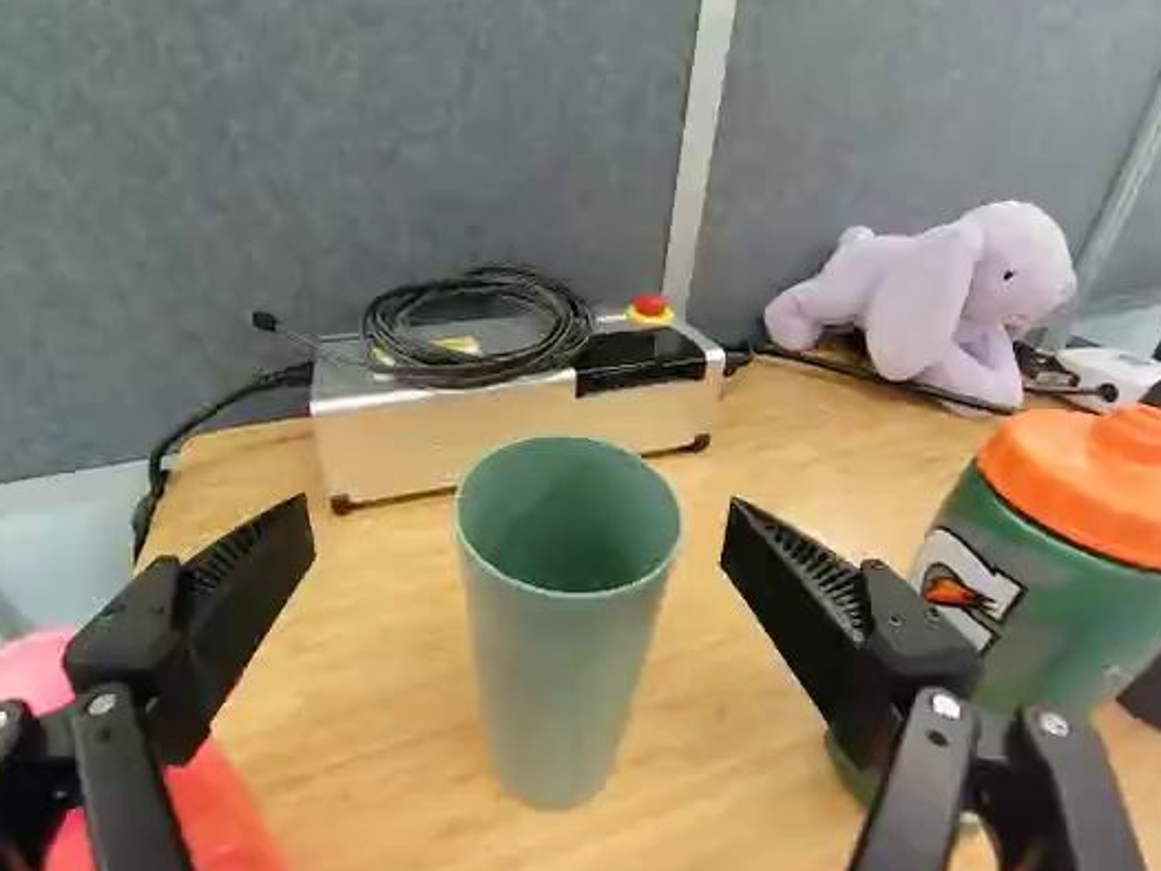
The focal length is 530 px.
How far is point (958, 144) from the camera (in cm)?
71.6
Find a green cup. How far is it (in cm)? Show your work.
Location: (567, 522)
Edge pixels: (557, 439), (603, 786)
Span in the image = sqrt((603 - 557)**2 + (786 - 439)**2) = 350 px
Physical span ~ 17.5 cm
Distance = focal length * physical span / span in the image = 530 * 17.5 / 350 = 26.5 cm
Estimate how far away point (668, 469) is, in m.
0.500
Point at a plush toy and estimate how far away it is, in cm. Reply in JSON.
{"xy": [934, 299], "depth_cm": 52.3}
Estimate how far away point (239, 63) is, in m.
0.444
